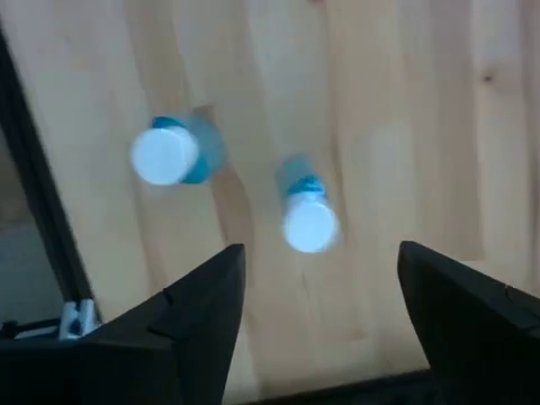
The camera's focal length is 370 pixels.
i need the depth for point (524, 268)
25.6 centimetres

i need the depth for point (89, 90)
23.6 centimetres

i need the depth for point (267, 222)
25.5 centimetres

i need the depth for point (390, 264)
26.0 centimetres

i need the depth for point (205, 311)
7.0 centimetres

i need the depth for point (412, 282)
9.6 centimetres

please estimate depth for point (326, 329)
27.5 centimetres

